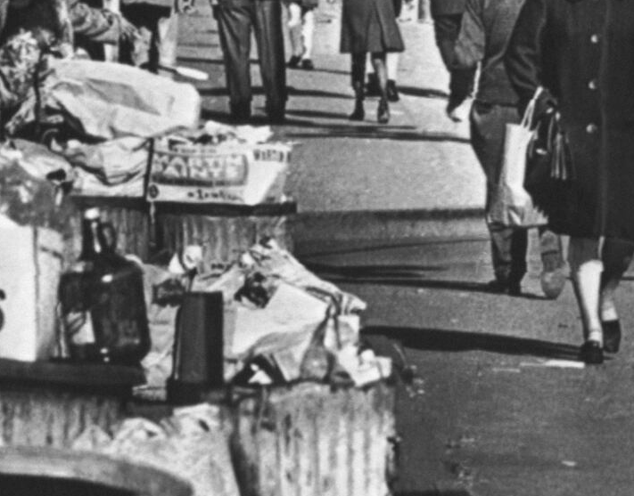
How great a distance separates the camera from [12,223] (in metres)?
6.67

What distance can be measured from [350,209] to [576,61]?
5356 millimetres

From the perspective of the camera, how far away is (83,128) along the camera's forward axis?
11.6 metres

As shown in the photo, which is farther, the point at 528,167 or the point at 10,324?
the point at 528,167

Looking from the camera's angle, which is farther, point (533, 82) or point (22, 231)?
point (533, 82)

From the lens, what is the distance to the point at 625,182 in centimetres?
1229

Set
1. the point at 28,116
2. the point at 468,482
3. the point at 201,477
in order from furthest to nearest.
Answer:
the point at 28,116 → the point at 468,482 → the point at 201,477

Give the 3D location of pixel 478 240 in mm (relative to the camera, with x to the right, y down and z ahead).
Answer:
(879, -39, 17120)

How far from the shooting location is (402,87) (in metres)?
25.2

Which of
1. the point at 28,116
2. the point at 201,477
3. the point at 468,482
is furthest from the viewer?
the point at 28,116

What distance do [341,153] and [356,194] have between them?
2.10m

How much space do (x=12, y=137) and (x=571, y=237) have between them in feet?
7.43

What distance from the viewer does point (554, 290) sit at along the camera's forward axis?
14569 millimetres

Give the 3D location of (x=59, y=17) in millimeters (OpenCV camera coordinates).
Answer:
(-1139, -1020, 13953)

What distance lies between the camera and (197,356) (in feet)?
23.5

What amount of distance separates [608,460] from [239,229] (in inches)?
71.6

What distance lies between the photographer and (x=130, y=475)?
5.22 meters

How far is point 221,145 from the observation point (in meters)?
11.5

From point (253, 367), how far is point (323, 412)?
30cm

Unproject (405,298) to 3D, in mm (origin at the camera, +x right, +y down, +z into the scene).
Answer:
(411, 237, 14641)

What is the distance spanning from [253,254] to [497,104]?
5.02 m

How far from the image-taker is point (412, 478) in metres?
9.95
